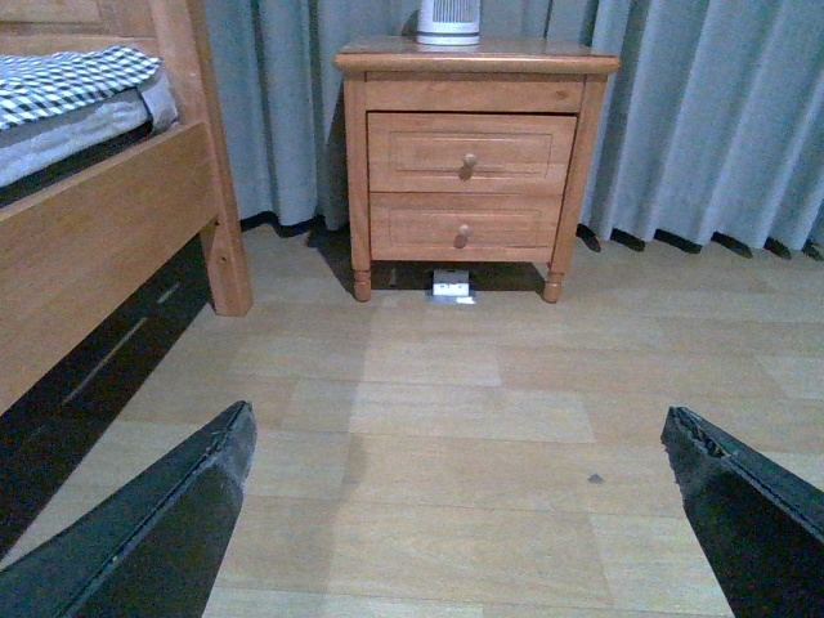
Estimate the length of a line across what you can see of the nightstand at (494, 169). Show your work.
Actual size ≈ 43.7 cm
Edge pixels: (348, 169), (588, 170)
Size in pixels = √((588 - 348)² + (170 - 169)²) = 240 px
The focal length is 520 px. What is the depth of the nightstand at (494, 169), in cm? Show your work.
Distance from the camera = focal length · actual size / size in pixels = 520 · 43.7 / 240 = 94.7 cm
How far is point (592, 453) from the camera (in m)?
0.77
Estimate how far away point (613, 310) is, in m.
1.11
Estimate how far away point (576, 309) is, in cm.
111.4
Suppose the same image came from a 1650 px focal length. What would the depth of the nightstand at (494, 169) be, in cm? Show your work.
Distance from the camera = focal length · actual size / size in pixels = 1650 · 43.7 / 240 = 300.4 cm
